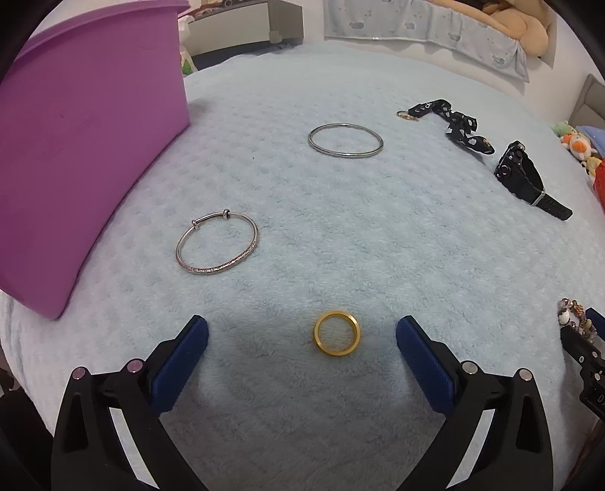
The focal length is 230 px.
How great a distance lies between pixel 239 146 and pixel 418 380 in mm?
226

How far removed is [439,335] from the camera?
0.315 feet

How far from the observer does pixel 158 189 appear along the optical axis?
17.2cm

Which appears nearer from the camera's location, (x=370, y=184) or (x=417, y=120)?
(x=370, y=184)

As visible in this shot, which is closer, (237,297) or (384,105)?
(237,297)

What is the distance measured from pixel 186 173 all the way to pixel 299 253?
136 mm

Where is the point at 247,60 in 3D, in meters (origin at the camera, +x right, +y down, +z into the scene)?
(-0.191, -0.659, 0.575)

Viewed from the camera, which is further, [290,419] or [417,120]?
[417,120]

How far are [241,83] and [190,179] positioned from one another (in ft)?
1.085

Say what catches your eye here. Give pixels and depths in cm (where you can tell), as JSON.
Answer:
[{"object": "pale blue bed blanket", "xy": [378, 234], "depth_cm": 13.3}, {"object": "purple bin", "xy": [76, 151]}]

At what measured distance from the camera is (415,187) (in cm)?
15.9

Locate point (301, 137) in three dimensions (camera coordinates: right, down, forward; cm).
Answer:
(-0.2, -11.1, 20.5)

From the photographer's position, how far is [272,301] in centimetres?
11.1

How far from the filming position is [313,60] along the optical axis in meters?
0.500

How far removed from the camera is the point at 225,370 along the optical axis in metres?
0.091

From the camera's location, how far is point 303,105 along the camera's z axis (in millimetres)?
259

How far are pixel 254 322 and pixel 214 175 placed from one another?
13.0 centimetres

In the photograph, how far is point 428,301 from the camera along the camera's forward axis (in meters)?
0.107
